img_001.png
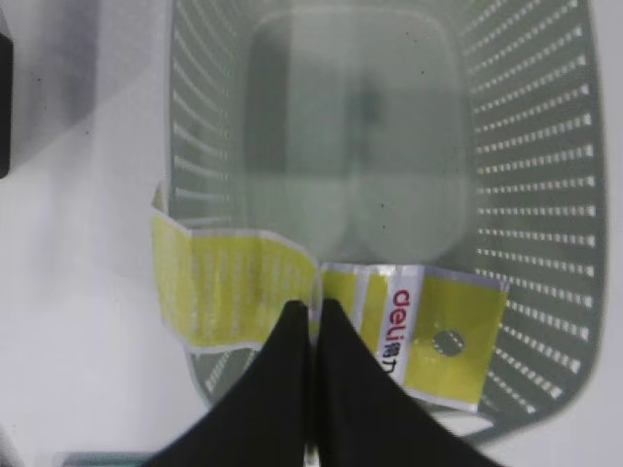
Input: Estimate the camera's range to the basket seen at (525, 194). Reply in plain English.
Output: Measured from the camera, the basket seen at (525, 194) is 22.5 centimetres away.
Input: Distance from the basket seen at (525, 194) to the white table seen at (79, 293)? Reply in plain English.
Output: The white table seen at (79, 293) and the basket seen at (525, 194) are 22.8 centimetres apart.
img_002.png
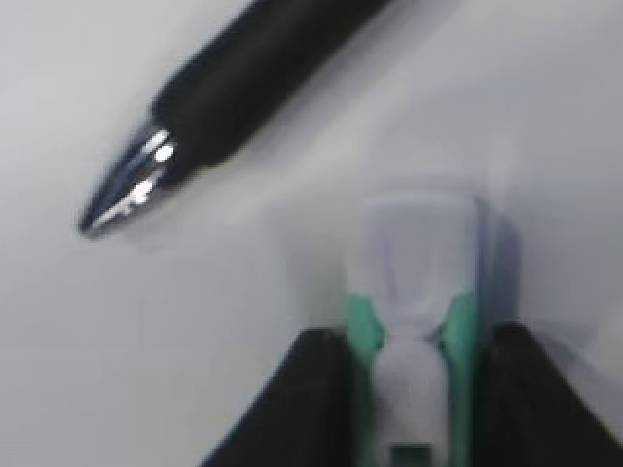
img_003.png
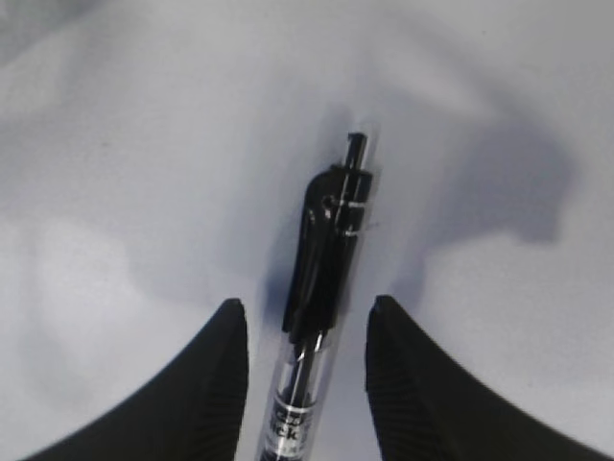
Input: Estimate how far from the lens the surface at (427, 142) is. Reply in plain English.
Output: The distance between the lens and the surface at (427, 142) is 12.1 centimetres.
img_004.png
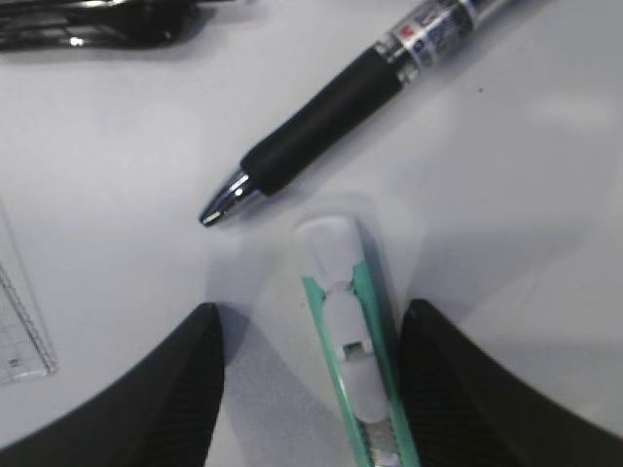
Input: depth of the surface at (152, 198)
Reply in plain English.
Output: Looking through the camera, the surface at (152, 198) is about 11.5 centimetres away.
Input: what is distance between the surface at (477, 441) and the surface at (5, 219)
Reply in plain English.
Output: The surface at (477, 441) and the surface at (5, 219) are 11.3 centimetres apart.
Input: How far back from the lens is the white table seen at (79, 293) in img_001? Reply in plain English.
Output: From the lens, the white table seen at (79, 293) in img_001 is about 24.9 centimetres away.
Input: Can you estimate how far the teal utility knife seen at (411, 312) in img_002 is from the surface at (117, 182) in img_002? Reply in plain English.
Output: The actual distance between the surface at (117, 182) in img_002 and the teal utility knife seen at (411, 312) in img_002 is close to 3.7 centimetres.
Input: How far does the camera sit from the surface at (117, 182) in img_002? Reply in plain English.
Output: The depth of the surface at (117, 182) in img_002 is 11.3 centimetres.
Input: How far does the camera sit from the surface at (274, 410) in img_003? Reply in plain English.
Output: As far as I can tell, the surface at (274, 410) in img_003 is 13.1 centimetres from the camera.
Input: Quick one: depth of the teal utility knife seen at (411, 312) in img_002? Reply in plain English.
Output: Relative to the camera, the teal utility knife seen at (411, 312) in img_002 sits at a depth of 10.8 centimetres.
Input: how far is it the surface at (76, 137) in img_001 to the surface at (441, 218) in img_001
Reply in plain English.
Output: The distance separating the surface at (76, 137) in img_001 and the surface at (441, 218) in img_001 is roughly 19.7 centimetres.
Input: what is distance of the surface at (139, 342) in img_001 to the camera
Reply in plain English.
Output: Relative to the camera, the surface at (139, 342) in img_001 sits at a depth of 25.1 centimetres.
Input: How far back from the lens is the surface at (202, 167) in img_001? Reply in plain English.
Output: The scene depth at the surface at (202, 167) in img_001 is 24.9 centimetres.
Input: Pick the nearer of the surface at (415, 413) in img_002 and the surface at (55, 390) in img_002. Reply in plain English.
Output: Of the surface at (415, 413) in img_002 and the surface at (55, 390) in img_002, the camera is closer to the surface at (415, 413) in img_002.
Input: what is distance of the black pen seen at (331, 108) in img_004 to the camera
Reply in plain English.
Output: As far as I can tell, the black pen seen at (331, 108) in img_004 is 10.1 centimetres from the camera.
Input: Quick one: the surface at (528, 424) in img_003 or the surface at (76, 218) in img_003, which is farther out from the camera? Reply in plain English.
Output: Of the surface at (76, 218) in img_003 and the surface at (528, 424) in img_003, the more remote from the camera is the surface at (76, 218) in img_003.
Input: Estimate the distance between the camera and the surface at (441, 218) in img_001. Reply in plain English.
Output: From where the picture was taken, the surface at (441, 218) in img_001 is about 25.8 centimetres away.
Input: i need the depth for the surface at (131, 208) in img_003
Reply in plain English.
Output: Seen from the camera, the surface at (131, 208) in img_003 lies at a depth of 13.1 centimetres.
